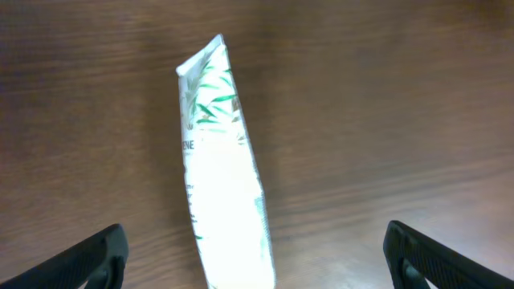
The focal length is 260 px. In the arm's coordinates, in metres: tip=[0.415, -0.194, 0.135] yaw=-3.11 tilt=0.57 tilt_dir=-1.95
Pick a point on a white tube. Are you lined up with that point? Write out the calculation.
White tube: at (223, 187)
Where the gripper would land: (224, 201)
Error right in the image ≈ -0.001 m
Error up in the image ≈ 0.009 m
Image right, in the arm's axes = (cos(yaw), sin(yaw)) = (cos(-3.11), sin(-3.11)) = (-1.000, -0.032)
Image up, in the arm's axes = (-sin(yaw), cos(yaw)) = (0.032, -1.000)
Move = error right * image right + error up * image up = -0.001 * (-1.000, -0.032) + 0.009 * (0.032, -1.000) = (0.001, -0.009) m
New position = tip + move = (0.415, -0.194) + (0.001, -0.009) = (0.416, -0.203) m
Length of the move = sqrt(0.001^2 + (-0.009)^2) = 0.009 m
Lined up (within 0.02 m)? 0.009 < 0.02, so yes
